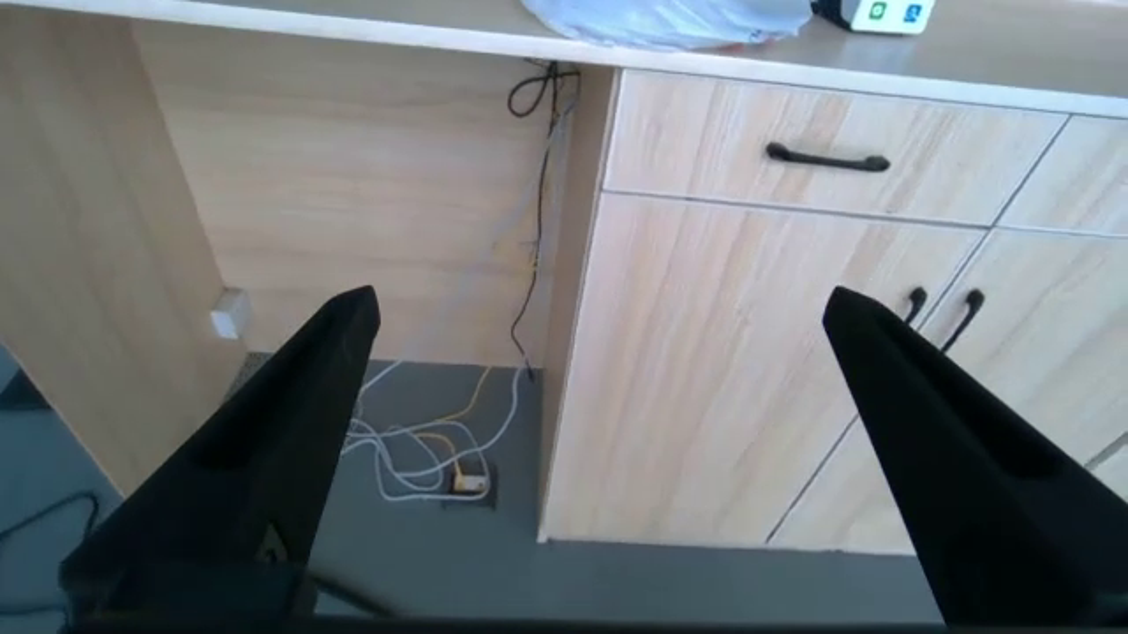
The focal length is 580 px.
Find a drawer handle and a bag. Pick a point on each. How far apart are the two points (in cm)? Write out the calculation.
Drawer handle: at (875, 164), depth ≈ 56.8 cm
Bag: at (660, 25), depth ≈ 46.7 cm
Gap across the image ≈ 24.0 cm
Depth gap = 56.8 − 46.7 = 10.1 cm
Straight-line distance = √(gap across the image² + depth gap²) = √(24.0² + 10.1²) = 26.0 cm
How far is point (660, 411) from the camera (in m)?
0.836
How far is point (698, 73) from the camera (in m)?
0.500
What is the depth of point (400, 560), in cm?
106.7
